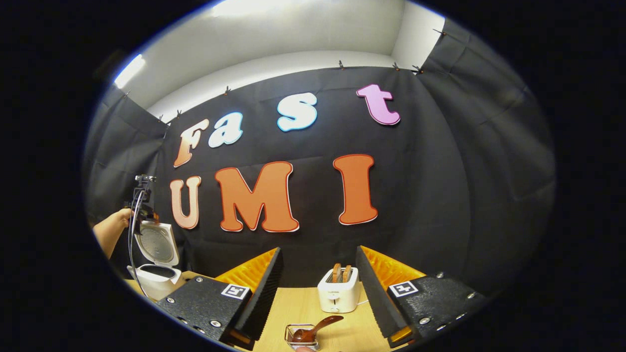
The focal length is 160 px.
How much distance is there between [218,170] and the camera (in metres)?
0.657

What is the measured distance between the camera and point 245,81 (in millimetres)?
938

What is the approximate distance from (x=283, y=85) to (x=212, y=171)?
0.689 metres

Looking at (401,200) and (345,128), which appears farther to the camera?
(345,128)

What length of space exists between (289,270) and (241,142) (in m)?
0.703

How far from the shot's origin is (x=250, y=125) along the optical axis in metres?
0.723

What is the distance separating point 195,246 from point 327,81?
129.9 cm

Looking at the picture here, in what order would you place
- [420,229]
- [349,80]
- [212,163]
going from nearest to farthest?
[420,229], [212,163], [349,80]

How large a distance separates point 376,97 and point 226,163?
87.8 centimetres

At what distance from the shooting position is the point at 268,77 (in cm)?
92.8

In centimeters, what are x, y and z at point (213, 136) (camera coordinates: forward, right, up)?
(72.4, -54.5, 24.6)

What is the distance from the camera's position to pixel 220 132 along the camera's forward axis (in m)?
0.727

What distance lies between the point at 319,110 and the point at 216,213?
73.7 centimetres

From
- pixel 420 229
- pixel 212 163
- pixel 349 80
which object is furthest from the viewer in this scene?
pixel 349 80

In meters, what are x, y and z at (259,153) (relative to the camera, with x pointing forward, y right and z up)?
(0.668, -0.235, 0.113)

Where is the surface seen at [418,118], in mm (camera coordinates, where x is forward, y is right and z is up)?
(674, 564, 354)

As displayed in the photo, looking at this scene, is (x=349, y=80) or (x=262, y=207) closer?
(x=262, y=207)

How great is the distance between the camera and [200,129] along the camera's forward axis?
2.492ft

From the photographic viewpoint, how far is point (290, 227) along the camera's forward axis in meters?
0.594

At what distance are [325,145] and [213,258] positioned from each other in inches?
32.78

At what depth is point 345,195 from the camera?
61.4cm

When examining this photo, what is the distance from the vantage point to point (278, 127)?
27.68 inches

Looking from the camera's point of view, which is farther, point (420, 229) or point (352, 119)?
point (352, 119)
